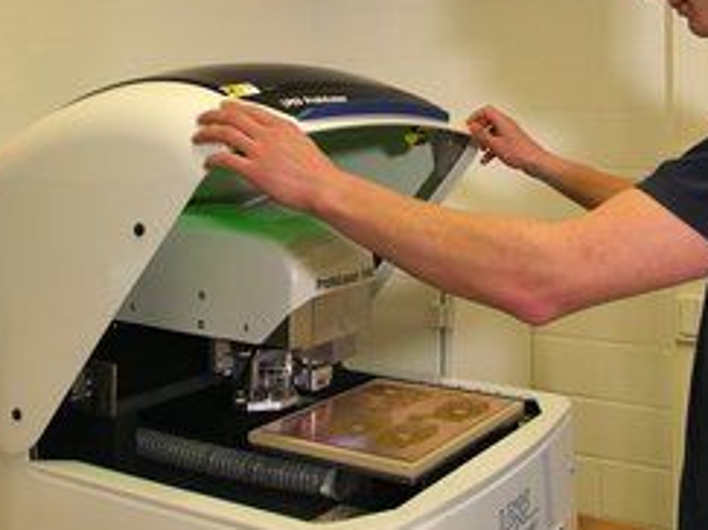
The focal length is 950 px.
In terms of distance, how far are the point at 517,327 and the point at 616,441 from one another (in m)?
0.30

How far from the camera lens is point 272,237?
3.45ft

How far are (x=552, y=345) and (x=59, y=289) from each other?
1249 mm

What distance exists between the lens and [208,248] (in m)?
1.09

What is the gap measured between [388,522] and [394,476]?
0.26 ft

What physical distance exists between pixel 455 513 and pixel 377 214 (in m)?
0.33

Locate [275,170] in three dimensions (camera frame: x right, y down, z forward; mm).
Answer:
(-74, -100, 959)

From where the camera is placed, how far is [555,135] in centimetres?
198

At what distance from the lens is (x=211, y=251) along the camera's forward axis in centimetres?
109

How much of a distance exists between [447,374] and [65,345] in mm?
1215

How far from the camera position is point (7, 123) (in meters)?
1.66

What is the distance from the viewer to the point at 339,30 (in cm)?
226

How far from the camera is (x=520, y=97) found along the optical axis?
2026mm

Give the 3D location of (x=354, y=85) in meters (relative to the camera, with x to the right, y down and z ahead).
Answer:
(0.01, -0.22, 1.12)

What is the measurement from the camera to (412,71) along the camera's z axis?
7.10ft

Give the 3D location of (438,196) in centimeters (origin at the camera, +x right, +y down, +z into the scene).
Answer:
(13, -11, 142)

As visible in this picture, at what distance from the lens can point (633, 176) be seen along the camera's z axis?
1887 millimetres
